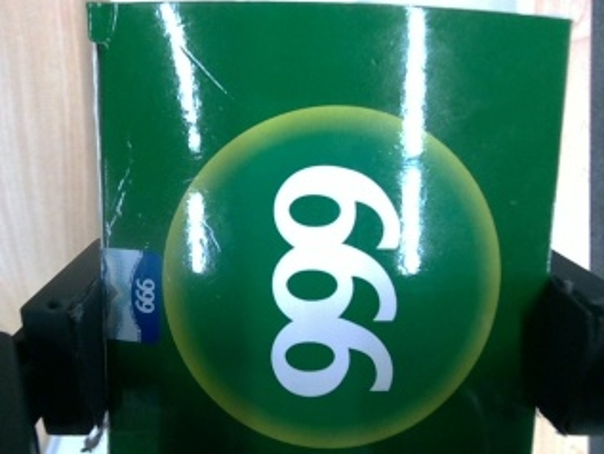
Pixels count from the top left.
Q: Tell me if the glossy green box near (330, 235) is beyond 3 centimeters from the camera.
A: Yes.
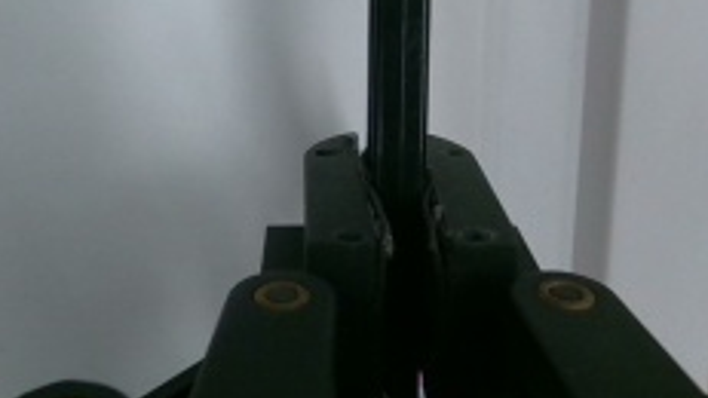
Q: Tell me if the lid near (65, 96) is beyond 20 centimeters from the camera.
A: No.
